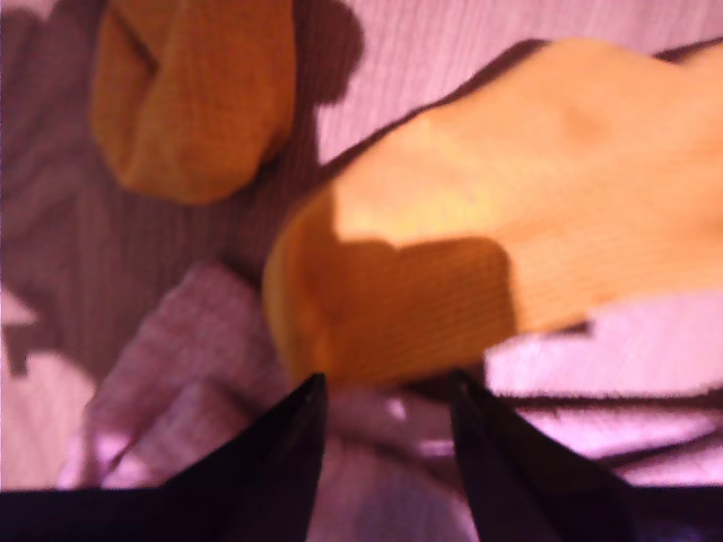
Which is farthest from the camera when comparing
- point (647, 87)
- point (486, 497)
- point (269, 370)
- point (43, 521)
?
point (269, 370)

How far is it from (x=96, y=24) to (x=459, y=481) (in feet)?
0.676

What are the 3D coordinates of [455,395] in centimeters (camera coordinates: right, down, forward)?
(2.1, 2.8, 12.2)

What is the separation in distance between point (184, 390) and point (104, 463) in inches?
1.68

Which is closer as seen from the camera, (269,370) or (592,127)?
(592,127)

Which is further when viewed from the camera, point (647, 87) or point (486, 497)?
point (647, 87)

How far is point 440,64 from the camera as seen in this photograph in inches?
6.99

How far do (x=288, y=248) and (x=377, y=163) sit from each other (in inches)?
1.56

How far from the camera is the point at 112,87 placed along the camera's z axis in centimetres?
17.6

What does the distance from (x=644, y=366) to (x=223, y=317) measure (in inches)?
6.09

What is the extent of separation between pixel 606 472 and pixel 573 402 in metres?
0.119

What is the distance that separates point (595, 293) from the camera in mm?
170

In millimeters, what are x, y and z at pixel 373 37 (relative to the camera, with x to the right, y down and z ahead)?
(1, -83, 177)

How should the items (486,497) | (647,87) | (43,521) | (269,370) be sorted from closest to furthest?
(43,521), (486,497), (647,87), (269,370)

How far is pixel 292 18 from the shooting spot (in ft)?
0.538

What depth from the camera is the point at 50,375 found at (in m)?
0.197

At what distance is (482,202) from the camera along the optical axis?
162 mm

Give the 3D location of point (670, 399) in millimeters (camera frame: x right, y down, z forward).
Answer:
(112, 45, 191)

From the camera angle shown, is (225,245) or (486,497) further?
(225,245)

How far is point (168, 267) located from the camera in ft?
0.624

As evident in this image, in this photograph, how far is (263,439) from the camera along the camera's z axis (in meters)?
0.096

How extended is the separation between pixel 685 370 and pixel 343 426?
0.127m

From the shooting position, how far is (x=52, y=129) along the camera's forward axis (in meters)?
0.184
